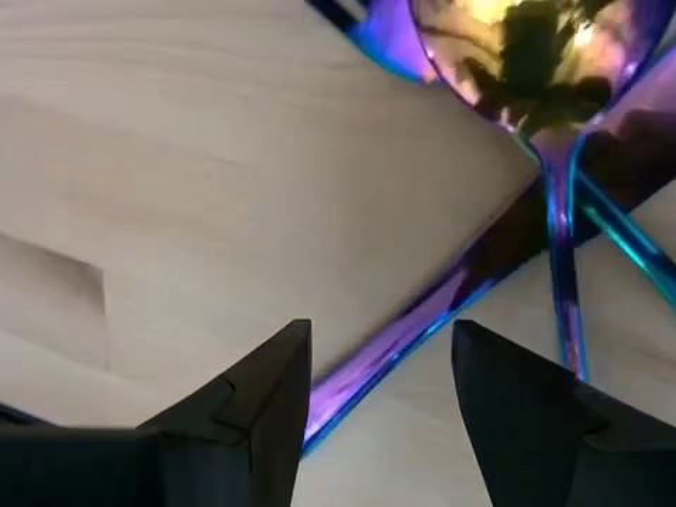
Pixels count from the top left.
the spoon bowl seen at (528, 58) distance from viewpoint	81 millimetres
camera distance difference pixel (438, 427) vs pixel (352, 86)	38 millimetres
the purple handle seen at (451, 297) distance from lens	115 millimetres
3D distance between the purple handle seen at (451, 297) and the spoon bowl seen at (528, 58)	57 millimetres
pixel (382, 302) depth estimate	121 millimetres
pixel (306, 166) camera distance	110 millimetres
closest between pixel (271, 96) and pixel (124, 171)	pixel (271, 96)
